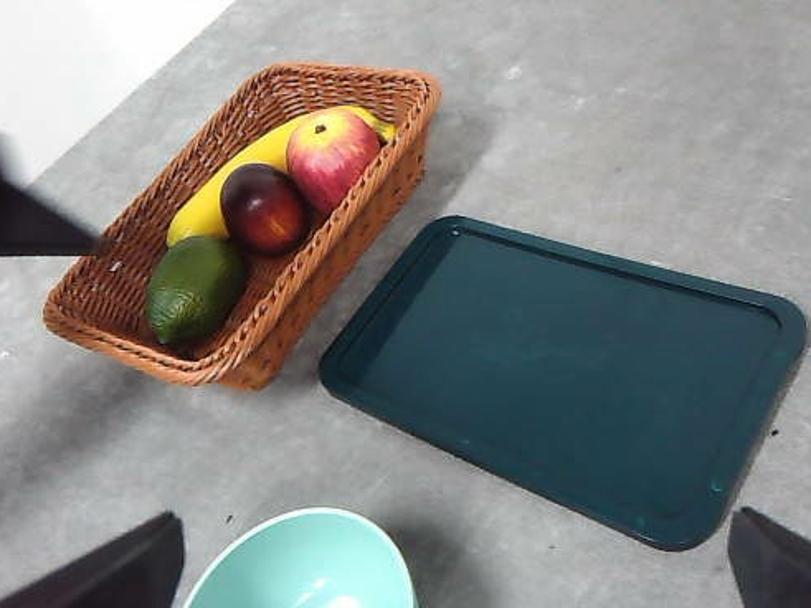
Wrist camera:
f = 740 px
<question>Compute the distance between the fingertips and the dark green tray at [610, 382]. (Unit: millimeters) No need to be exact.</question>
<answer>315 mm</answer>
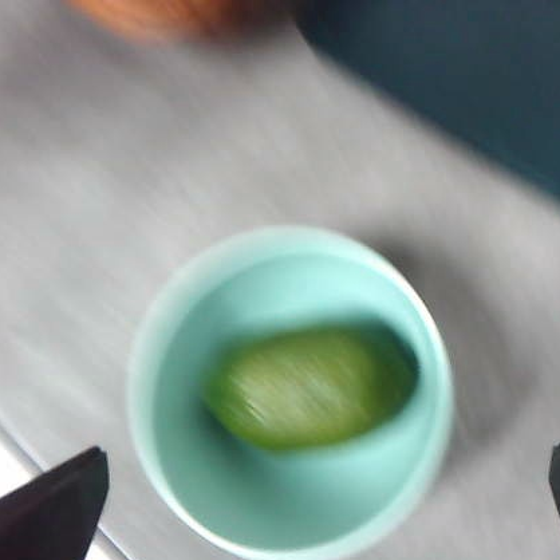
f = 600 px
<question>Compute the distance between the fingertips and the teal bowl at [348, 492]. (Unit: millimeters) No need to be exact.</question>
<answer>128 mm</answer>
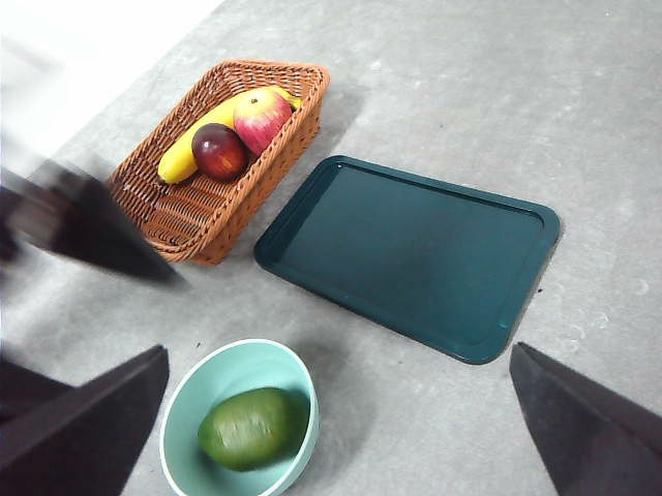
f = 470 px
<question>Compute the distance between the fingertips and the teal bowl at [249, 364]. (Unit: millimeters) No need to be exact.</question>
<answer>285 mm</answer>
